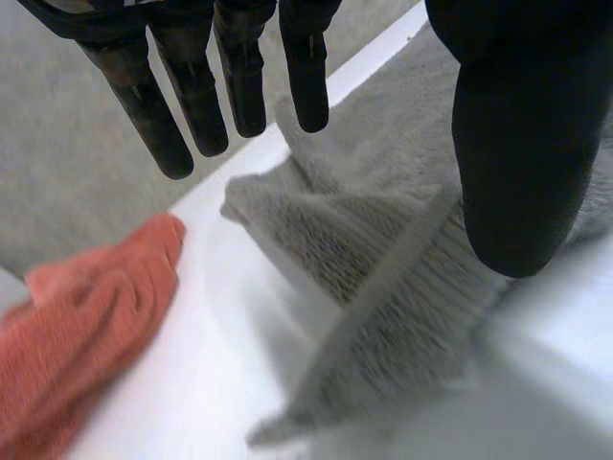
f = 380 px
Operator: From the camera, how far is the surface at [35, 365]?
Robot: 23.1 cm
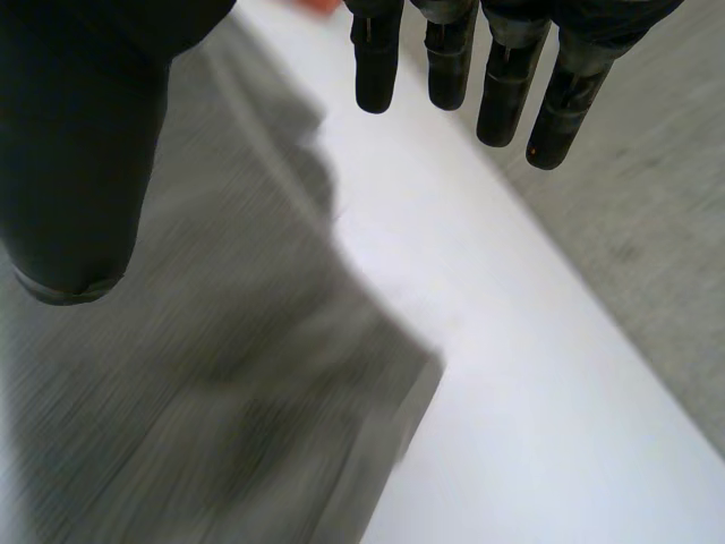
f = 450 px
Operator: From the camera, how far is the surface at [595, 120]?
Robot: 61.5 cm
